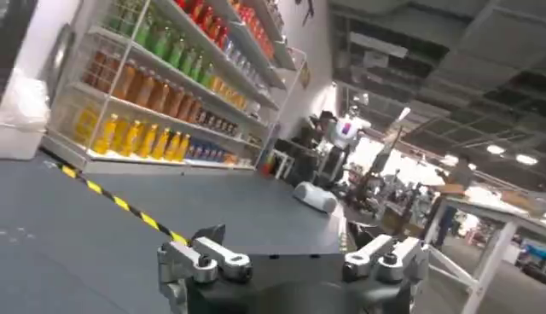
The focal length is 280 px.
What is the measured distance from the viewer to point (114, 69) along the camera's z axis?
4.722ft

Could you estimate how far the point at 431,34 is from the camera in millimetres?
3995

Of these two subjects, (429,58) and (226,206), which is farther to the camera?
(429,58)

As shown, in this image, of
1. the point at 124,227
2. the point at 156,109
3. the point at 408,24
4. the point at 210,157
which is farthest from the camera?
the point at 408,24

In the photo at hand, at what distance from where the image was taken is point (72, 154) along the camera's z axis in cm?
141.2

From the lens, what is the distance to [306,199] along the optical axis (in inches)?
152.01

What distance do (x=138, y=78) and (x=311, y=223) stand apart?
210.5 cm

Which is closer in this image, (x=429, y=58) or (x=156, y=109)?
(x=156, y=109)

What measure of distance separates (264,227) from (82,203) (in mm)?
1197

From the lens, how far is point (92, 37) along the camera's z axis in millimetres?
1400

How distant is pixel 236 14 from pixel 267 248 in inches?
63.84

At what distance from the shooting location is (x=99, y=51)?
4.666 feet

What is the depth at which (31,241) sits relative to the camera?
81.0cm

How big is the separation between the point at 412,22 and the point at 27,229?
482.2 cm

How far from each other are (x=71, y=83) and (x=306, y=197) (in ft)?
9.783

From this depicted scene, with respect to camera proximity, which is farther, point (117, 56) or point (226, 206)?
point (226, 206)

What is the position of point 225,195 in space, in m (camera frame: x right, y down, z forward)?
(-0.438, 0.287, 2.448)

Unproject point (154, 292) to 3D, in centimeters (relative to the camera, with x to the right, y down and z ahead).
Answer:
(-36.2, 38.6, 83.5)

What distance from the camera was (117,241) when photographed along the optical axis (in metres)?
1.014

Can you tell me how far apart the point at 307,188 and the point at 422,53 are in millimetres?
3161

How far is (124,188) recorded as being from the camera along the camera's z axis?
5.120 feet

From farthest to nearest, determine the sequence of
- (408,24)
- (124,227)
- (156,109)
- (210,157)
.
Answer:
(408,24)
(210,157)
(156,109)
(124,227)

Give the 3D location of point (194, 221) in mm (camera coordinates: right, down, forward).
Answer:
(-456, 325, 1563)
